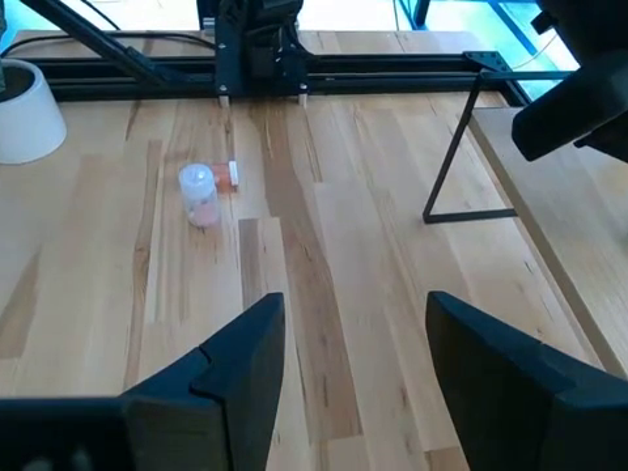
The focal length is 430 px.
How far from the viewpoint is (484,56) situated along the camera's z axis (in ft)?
2.182

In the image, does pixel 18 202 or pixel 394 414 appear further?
pixel 18 202

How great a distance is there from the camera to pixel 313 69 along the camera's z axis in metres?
0.623

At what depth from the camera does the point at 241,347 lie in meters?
0.074

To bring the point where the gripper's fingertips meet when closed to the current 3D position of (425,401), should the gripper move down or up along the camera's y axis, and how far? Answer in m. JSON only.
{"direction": "down", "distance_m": 0.120}

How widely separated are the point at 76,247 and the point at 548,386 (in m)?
0.452

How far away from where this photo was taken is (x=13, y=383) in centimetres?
33.9

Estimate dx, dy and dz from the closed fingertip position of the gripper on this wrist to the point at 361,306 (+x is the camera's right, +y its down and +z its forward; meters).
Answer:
(0.033, 0.049, 0.294)

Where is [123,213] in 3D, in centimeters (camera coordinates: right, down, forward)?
(-20.2, -2.3, 45.4)

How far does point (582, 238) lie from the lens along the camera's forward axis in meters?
0.279

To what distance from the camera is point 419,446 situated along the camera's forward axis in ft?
1.083

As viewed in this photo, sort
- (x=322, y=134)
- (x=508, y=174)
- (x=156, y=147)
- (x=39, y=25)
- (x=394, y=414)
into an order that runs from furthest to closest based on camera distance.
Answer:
1. (x=39, y=25)
2. (x=322, y=134)
3. (x=156, y=147)
4. (x=394, y=414)
5. (x=508, y=174)

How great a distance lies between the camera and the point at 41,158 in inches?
19.46

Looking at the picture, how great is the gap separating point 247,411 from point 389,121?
21.94 inches

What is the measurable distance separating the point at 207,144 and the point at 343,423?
362mm

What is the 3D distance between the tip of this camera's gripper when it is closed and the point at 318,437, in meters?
0.261

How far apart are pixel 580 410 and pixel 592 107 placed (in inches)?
7.45

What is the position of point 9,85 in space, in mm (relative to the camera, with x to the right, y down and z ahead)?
(-329, -162, 461)

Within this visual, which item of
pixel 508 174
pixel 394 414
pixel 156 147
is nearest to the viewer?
pixel 508 174

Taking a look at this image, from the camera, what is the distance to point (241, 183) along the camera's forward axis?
49.1cm

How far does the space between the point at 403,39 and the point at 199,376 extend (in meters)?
0.750

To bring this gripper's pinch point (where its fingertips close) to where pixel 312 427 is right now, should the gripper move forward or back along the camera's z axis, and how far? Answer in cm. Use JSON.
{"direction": "forward", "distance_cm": 22.5}

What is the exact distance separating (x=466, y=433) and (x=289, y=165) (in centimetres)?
45.4

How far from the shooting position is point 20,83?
1.535 feet

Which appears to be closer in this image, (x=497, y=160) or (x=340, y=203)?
(x=497, y=160)

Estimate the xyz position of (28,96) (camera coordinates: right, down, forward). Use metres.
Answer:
(-0.301, -0.147, 0.450)

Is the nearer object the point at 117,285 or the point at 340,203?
the point at 117,285
